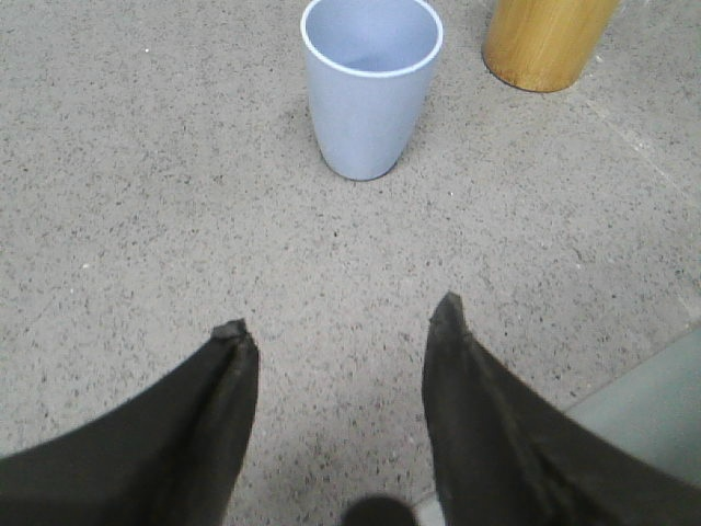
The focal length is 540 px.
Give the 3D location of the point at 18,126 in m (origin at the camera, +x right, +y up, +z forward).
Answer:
(-0.237, 0.080, 0.384)

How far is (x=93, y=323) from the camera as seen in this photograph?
308 millimetres

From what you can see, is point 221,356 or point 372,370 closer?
point 221,356

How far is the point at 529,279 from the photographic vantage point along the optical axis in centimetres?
33.7

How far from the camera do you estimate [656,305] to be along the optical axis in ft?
1.091

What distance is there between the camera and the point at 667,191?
15.02 inches

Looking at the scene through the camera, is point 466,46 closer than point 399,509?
No

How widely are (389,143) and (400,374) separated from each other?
139 mm

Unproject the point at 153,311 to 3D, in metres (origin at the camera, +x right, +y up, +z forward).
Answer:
(-0.115, -0.042, 0.314)

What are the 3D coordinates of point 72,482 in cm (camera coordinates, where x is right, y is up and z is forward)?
(-3.2, -2.8, 6.1)

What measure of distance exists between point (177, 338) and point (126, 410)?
238mm

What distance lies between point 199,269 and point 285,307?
0.194 feet

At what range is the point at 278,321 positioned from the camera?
31.4cm

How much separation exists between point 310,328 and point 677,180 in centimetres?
28.4

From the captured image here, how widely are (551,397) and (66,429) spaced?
25.7 cm

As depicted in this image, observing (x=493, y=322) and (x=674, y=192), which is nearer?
(x=493, y=322)

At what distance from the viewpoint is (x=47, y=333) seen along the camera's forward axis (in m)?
0.304

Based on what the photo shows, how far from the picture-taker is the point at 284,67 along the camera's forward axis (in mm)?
432

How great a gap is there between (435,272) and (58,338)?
0.222m

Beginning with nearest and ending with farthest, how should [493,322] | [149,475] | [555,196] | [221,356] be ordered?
[149,475] → [221,356] → [493,322] → [555,196]

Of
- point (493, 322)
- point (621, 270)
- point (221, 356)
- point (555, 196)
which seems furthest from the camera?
point (555, 196)

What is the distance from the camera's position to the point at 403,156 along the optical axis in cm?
38.8

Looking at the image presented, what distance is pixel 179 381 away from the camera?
0.290 feet
